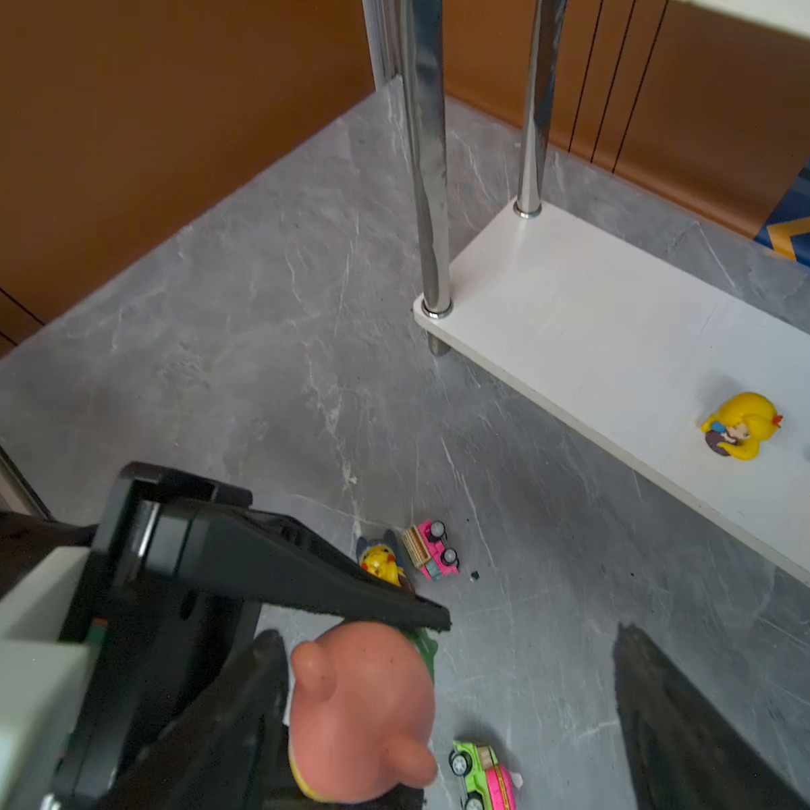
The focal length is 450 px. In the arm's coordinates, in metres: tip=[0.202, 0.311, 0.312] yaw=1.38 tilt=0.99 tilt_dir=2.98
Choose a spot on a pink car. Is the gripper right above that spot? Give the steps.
Pink car: at (432, 551)
Spot straight below the gripper: (460, 666)
Gap right in the picture ≈ -0.022 m
Gap up in the picture ≈ 0.077 m
Picture right, in the arm's axes = (cos(yaw), sin(yaw)) = (cos(1.38), sin(1.38)) = (0.190, 0.982)
Picture up, in the arm's axes = (-sin(yaw), cos(yaw)) = (-0.982, 0.190)
Move = gap right · picture right + gap up · picture up = -0.022 · (0.190, 0.982) + 0.077 · (-0.982, 0.190) = (-0.080, -0.007) m
New position = tip + move = (0.202, 0.311) + (-0.080, -0.007) = (0.122, 0.304) m
Length of the move = √((-0.080)² + (-0.007)²) = 0.080 m
Lined up (within 0.02 m)? 0.080 ≥ 0.02, so no
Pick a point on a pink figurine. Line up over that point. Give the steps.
Pink figurine: at (363, 716)
Spot straight below the gripper: (460, 666)
Gap right in the picture ≈ -0.022 m
Gap up in the picture ≈ -0.012 m
Picture right, in the arm's axes = (cos(yaw), sin(yaw)) = (cos(1.38), sin(1.38)) = (0.190, 0.982)
Picture up, in the arm's axes = (-sin(yaw), cos(yaw)) = (-0.982, 0.190)
Move = gap right · picture right + gap up · picture up = -0.022 · (0.190, 0.982) + (-0.012) · (-0.982, 0.190) = (0.008, -0.024) m
New position = tip + move = (0.202, 0.311) + (0.008, -0.024) = (0.210, 0.287) m
Length of the move = √(0.008² + (-0.024)²) = 0.025 m
Lined up before the move (within 0.02 m)? 0.025 ≥ 0.02, so no
